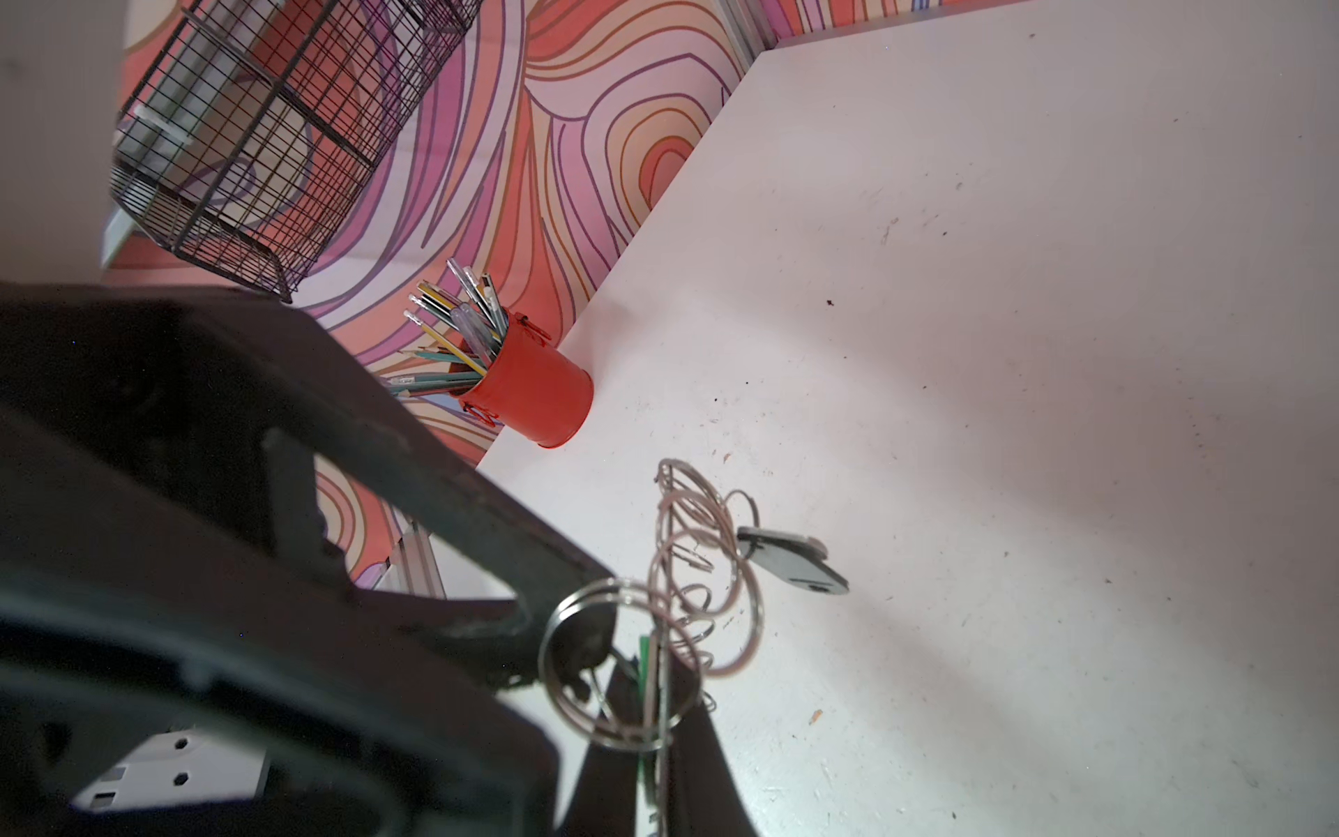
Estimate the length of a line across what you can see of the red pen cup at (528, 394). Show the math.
True size ≈ 8.4 cm
Endpoints: (511, 427), (554, 347)
Size in pixels = √((554 − 511)² + (427 − 347)²) = 91 px
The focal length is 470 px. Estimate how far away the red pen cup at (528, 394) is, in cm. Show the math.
Distance from the camera = focal length × true size ÷ size in pixels = 470 × 8.4 ÷ 91 = 43.4 cm
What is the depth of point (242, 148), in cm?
38.6
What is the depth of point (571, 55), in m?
0.52
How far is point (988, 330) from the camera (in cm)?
28.6
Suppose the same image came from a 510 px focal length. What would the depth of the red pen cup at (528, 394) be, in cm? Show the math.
Distance from the camera = focal length × true size ÷ size in pixels = 510 × 8.4 ÷ 91 = 47.1 cm
